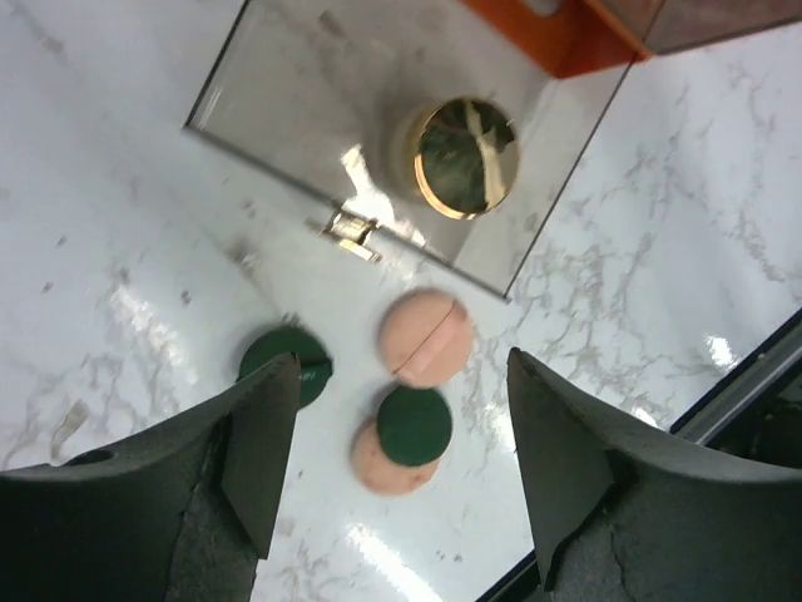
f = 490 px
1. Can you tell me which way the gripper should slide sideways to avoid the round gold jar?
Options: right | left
left
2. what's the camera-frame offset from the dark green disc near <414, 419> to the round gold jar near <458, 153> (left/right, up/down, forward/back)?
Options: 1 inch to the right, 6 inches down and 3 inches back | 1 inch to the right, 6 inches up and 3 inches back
1 inch to the right, 6 inches up and 3 inches back
